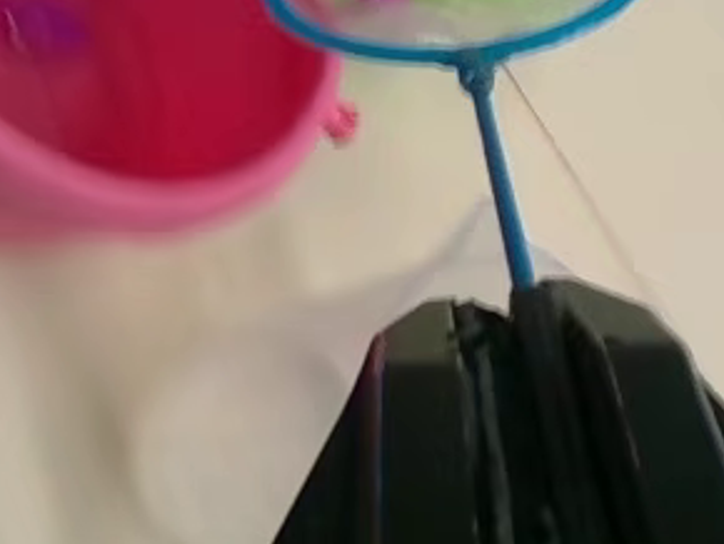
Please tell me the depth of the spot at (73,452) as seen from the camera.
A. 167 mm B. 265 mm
B
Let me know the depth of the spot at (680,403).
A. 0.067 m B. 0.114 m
A
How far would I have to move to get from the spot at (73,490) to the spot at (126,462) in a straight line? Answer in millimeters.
16 mm.
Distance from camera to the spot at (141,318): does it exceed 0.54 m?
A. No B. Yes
A
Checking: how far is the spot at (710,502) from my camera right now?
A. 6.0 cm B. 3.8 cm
A
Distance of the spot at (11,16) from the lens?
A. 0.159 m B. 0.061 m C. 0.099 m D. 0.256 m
D
